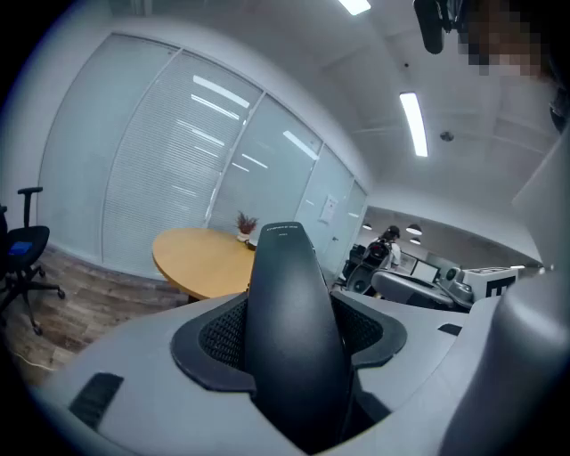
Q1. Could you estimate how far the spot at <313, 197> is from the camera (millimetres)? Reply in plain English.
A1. The distance between the lens and the spot at <313, 197> is 1969 millimetres.

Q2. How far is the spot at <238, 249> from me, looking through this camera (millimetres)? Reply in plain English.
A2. The range from the camera to the spot at <238, 249> is 967 millimetres.

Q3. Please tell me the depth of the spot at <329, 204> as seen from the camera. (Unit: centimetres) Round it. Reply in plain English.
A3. The spot at <329, 204> sits 223 centimetres from the camera.

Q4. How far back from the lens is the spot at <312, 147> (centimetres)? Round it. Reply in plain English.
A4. From the viewpoint of this photo, the spot at <312, 147> is 170 centimetres away.

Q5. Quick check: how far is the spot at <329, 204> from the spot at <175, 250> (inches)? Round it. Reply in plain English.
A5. As the crow flies, the spot at <329, 204> to the spot at <175, 250> is 86 inches.

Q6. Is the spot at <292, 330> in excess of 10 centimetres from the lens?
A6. no

